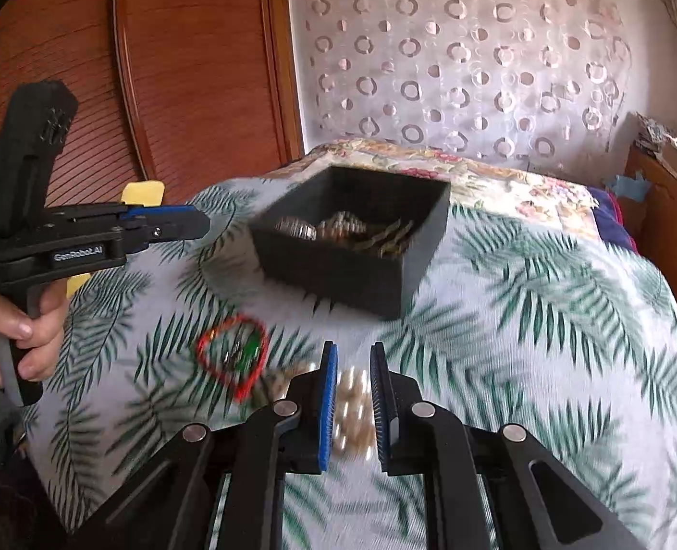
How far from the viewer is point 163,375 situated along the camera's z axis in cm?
18.3

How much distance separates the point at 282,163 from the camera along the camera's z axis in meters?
1.365

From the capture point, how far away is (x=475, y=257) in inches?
9.68

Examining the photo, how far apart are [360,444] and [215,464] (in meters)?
0.088

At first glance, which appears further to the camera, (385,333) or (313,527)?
(385,333)

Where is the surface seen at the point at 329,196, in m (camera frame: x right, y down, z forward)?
(-0.009, -0.082, 0.302)

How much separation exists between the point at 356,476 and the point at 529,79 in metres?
2.096

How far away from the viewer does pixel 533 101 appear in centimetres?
132.7

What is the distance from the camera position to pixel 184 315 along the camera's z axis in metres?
0.230

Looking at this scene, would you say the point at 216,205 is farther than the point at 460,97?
No

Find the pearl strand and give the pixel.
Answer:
[353,407]

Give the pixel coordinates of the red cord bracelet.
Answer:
(233,354)

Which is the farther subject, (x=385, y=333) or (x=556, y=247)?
(x=556, y=247)

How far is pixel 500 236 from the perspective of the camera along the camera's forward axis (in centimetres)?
26.6

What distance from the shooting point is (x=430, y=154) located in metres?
1.270

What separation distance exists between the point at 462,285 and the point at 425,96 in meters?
1.945

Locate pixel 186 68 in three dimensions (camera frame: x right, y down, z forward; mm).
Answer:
(-532, -706, 733)

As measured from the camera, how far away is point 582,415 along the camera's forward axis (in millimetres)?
120

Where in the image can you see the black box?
[350,243]

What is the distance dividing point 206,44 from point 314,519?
124.5cm

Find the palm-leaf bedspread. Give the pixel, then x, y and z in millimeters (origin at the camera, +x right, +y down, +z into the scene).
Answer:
(547, 339), at (149, 46, 169)
